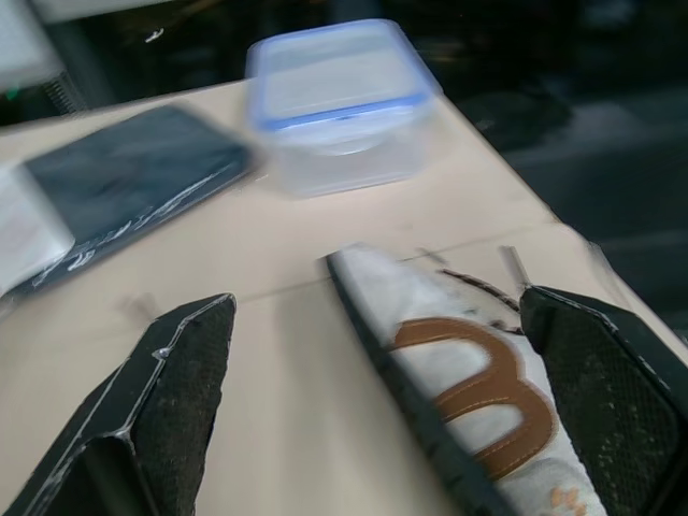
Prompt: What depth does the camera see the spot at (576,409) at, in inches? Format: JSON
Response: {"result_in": 3.1}

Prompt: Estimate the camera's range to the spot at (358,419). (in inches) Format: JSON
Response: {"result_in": 7.7}

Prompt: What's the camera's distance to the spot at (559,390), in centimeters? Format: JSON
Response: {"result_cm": 8.6}

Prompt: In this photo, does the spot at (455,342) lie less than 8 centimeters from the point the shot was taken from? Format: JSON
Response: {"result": false}

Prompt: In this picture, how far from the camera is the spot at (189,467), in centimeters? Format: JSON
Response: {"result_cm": 7.2}

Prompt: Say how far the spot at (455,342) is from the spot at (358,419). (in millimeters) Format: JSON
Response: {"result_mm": 59}

